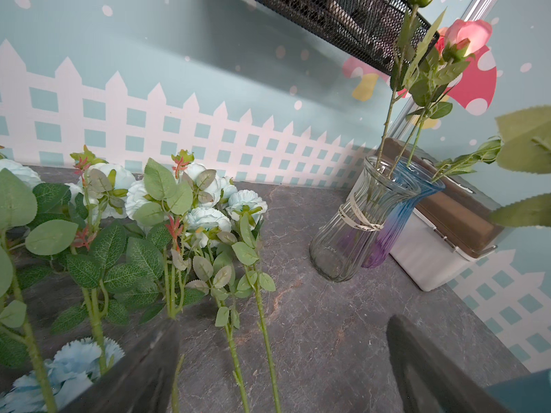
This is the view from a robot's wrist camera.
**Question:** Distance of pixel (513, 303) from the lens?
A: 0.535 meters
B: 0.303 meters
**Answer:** A

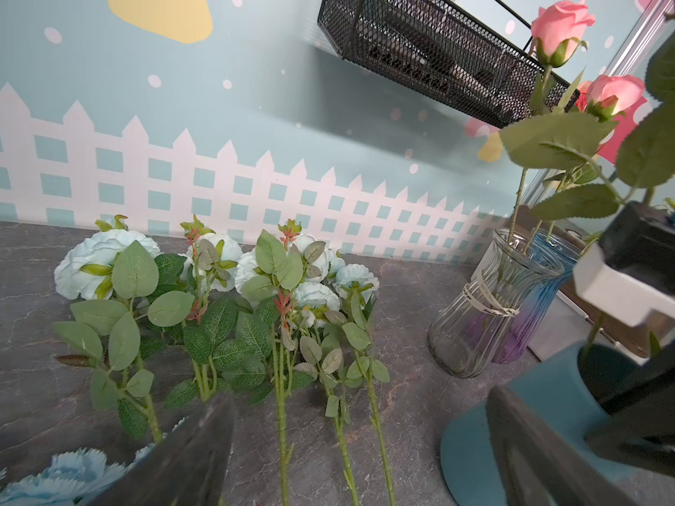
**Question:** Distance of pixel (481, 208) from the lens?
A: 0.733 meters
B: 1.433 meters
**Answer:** A

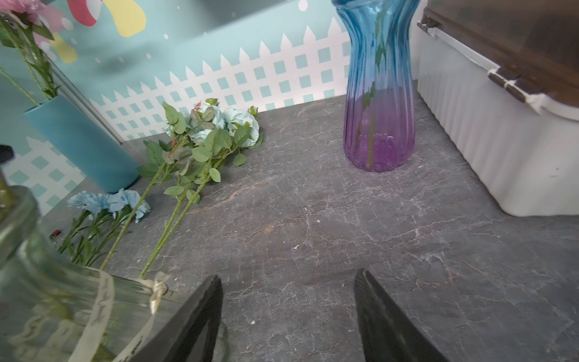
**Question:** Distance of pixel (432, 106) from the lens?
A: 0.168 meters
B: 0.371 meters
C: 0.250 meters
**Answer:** B

